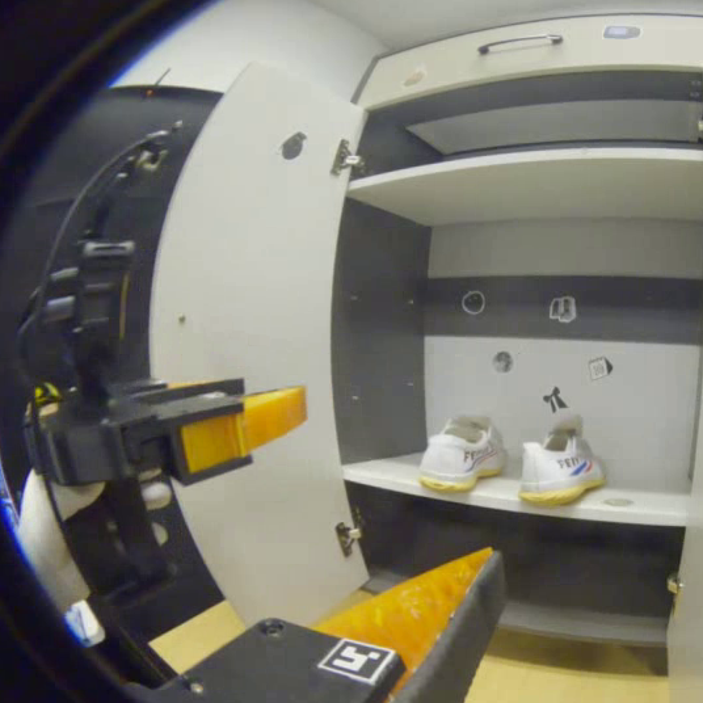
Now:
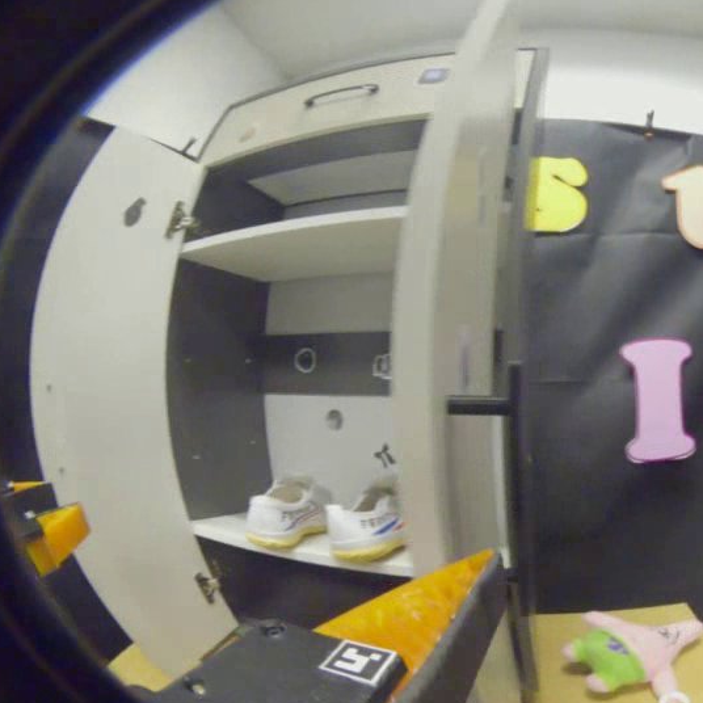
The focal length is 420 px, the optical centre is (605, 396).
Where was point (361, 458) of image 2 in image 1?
[529, 401]
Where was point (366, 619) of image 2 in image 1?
on the gripper
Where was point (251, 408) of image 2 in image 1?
[410, 349]
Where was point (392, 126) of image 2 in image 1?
[580, 75]
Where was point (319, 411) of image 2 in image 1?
[486, 353]
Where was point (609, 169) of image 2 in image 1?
out of view
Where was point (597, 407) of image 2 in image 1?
out of view
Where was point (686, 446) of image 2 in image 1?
out of view
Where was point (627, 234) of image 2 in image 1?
out of view
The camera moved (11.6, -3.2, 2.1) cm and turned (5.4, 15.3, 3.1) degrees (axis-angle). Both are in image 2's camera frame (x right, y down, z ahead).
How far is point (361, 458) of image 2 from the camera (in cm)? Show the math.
Same point in image 1: (529, 401)
Lens distortion: too large to triangulate
Depth by eye ≈ 64.1 cm
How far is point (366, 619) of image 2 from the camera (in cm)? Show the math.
Same point in image 1: it moves with the camera, so can't triangulate
Depth by eye ≈ 8.7 cm
